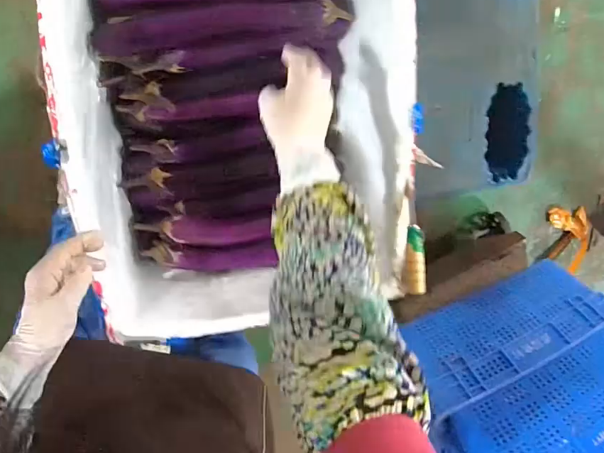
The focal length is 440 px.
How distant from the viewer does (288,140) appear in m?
0.437

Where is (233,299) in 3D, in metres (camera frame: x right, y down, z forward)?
(-0.108, 0.115, 0.674)

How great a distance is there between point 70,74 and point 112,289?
0.967 ft

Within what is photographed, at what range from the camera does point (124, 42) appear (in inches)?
20.88

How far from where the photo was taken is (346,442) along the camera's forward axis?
0.285 m

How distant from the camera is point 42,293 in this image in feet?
1.124

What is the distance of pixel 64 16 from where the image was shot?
0.405 metres

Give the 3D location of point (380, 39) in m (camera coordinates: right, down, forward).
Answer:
(0.104, -0.246, 0.530)

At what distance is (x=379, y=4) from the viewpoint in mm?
507

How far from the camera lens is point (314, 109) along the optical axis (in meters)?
0.455

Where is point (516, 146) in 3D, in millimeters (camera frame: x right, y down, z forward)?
(542, -201, 991)

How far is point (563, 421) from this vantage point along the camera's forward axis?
2.301ft

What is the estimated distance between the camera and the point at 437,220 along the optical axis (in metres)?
1.190
